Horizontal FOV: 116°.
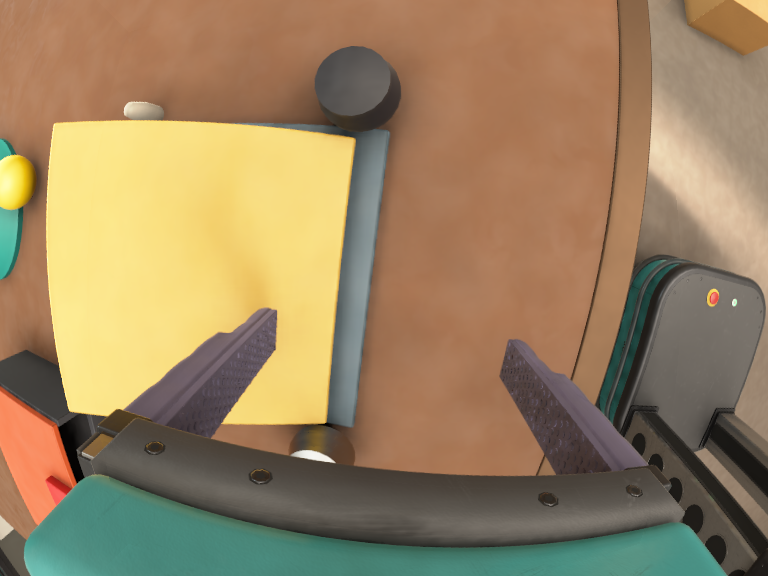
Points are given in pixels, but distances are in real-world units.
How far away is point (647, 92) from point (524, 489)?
0.937 feet

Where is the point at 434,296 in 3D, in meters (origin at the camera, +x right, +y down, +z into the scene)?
(0.035, 0.006, 0.259)

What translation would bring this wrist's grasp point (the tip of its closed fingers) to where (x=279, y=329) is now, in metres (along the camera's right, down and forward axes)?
(-0.071, -0.005, 0.030)

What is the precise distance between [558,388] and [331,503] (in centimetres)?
11.6

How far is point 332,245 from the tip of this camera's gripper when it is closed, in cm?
7.4

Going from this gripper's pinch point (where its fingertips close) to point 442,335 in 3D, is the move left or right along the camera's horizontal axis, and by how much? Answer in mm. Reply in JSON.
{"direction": "right", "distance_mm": 37}

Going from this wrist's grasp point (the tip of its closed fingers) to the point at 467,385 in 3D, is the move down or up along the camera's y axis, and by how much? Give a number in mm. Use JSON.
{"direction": "down", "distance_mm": 41}

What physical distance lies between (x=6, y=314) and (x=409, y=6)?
59.6cm

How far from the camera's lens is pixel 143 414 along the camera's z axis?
8.8 centimetres

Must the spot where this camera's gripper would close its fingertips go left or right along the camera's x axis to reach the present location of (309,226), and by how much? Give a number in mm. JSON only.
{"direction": "left", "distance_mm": 50}

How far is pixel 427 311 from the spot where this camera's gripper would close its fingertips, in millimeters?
64

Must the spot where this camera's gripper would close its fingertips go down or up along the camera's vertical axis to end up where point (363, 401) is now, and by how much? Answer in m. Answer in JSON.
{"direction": "down", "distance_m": 0.056}

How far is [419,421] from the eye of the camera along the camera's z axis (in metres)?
0.281

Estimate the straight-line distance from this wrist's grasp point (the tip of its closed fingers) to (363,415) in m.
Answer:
0.107

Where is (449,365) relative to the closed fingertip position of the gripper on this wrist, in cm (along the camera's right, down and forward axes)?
(4.3, 2.5, 6.3)

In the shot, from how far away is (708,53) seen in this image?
0.794 metres

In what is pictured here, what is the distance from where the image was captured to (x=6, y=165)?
0.768 ft

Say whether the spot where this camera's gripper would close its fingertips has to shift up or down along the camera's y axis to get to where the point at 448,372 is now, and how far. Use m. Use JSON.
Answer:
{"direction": "down", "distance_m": 0.030}

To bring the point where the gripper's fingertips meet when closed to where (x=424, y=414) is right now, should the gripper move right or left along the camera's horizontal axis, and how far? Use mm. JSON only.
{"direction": "right", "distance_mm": 27}

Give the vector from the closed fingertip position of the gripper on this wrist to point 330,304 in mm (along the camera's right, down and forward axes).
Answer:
(-39, -21, 37)
